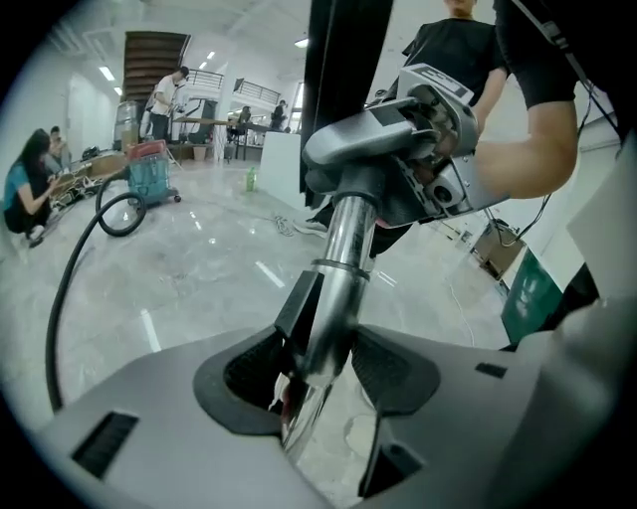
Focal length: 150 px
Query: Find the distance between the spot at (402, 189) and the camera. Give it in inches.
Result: roughly 5.2 inches
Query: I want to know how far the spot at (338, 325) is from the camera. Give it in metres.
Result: roughly 0.079 metres
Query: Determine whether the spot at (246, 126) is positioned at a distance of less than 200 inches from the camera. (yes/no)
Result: yes
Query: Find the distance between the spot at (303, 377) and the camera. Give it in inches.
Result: roughly 2.9 inches
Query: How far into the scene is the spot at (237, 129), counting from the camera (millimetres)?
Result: roughly 2901 millimetres
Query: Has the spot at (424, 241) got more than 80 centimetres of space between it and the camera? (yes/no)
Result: yes
